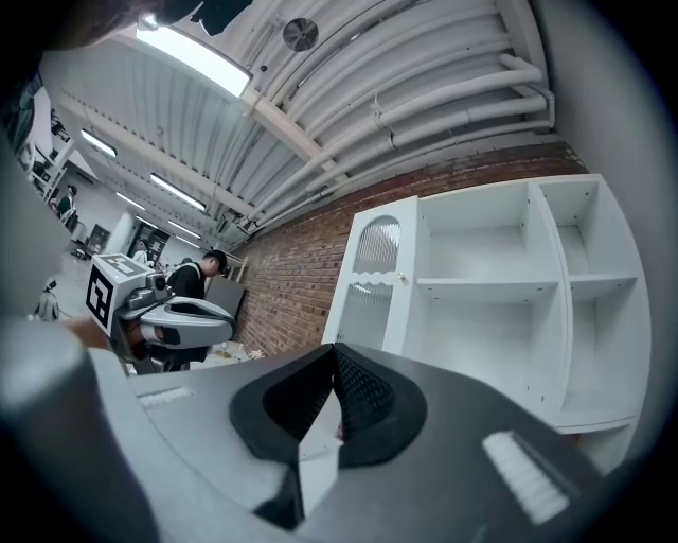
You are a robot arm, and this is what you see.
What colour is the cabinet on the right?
White.
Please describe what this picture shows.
A wide-angle view from a gripper shows a white cabinet with an open glazed door beside a brick wall, with another hand-held device and people in a large indoor space to the left.
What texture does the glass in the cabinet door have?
Vertical ribbing.
How much distance separates the camera from the door at (371, 281) (centimeters)?
Close to 53.3 centimetres.
